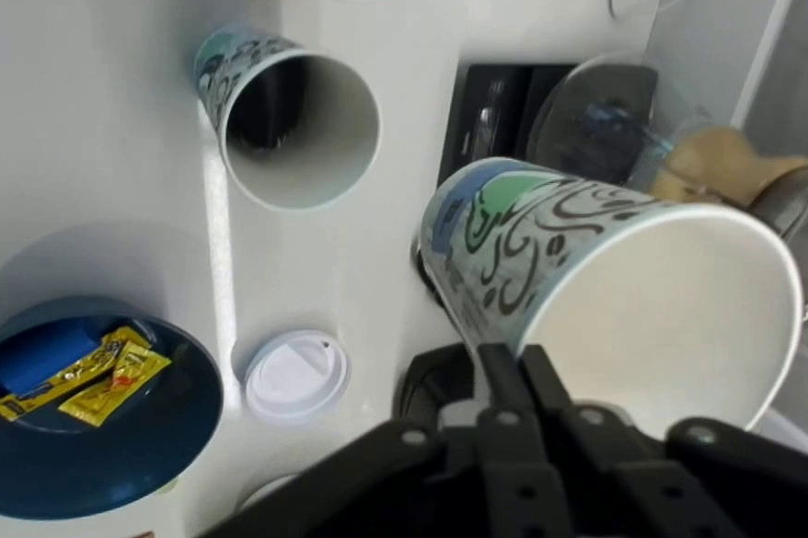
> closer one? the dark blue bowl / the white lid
It looks like the dark blue bowl is nearer.
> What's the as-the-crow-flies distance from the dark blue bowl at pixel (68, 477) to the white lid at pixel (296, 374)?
Looks like 194mm.
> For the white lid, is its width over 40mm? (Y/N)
Y
